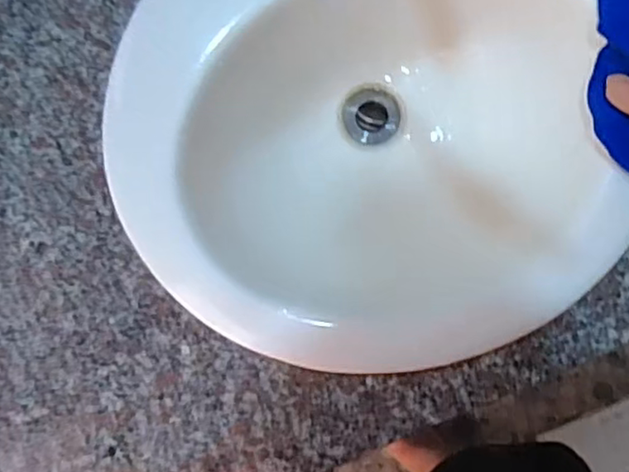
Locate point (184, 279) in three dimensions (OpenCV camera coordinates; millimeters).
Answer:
(-106, 35, 532)

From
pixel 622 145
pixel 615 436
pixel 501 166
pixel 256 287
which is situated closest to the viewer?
pixel 622 145

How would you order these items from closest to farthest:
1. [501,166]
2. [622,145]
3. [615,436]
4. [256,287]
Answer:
[622,145]
[256,287]
[501,166]
[615,436]

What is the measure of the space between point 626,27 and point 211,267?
1.251 feet

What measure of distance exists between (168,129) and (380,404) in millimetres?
287

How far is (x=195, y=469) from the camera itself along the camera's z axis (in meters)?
0.525

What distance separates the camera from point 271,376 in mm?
526

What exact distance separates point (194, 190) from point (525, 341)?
0.975 ft

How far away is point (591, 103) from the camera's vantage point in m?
0.514

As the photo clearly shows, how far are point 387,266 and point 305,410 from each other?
144 millimetres

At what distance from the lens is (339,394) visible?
0.523 m

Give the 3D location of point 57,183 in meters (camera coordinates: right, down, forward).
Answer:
(-0.218, -0.045, 0.548)

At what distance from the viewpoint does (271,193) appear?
59.8cm

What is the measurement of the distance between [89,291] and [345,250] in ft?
0.728

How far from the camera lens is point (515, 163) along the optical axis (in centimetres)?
60.7

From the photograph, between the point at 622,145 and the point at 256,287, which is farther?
the point at 256,287

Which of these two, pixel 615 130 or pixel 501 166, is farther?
pixel 501 166

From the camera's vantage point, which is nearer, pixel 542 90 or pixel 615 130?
pixel 615 130

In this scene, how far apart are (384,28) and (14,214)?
1.207ft

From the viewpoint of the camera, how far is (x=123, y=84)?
1.813 feet

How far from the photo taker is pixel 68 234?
0.545 metres

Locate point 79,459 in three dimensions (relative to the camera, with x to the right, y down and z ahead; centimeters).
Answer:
(-18.7, 17.8, 52.8)

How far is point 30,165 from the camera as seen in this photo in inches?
21.68
